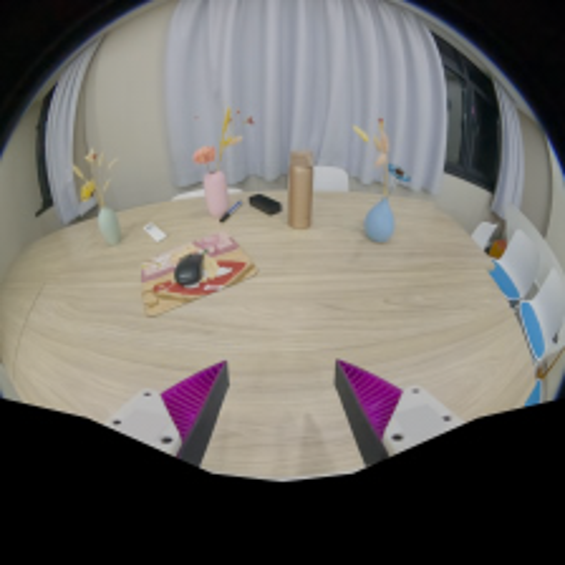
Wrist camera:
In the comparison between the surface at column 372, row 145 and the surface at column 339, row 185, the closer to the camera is the surface at column 372, row 145.
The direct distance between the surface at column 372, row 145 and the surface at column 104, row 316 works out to 53.0 inches.
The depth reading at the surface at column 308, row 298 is 16.4 inches.
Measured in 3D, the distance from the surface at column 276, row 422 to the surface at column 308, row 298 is 9.2 inches.
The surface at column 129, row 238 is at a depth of 23.3 inches.
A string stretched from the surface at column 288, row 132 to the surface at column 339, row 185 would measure 16.5 inches.
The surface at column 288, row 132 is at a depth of 38.6 inches.
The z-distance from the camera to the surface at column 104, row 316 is 14.2 inches.
